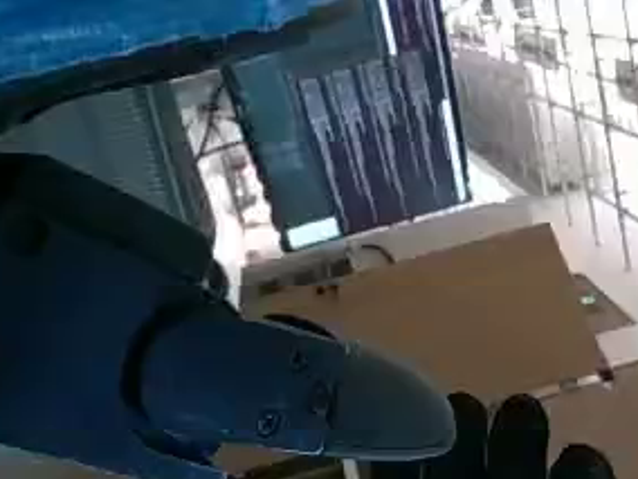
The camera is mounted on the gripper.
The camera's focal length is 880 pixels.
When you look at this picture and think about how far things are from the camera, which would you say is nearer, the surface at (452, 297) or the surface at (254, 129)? surface at (254, 129)
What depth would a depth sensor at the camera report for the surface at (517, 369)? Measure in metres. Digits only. 3.23
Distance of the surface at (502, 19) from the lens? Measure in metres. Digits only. 5.34
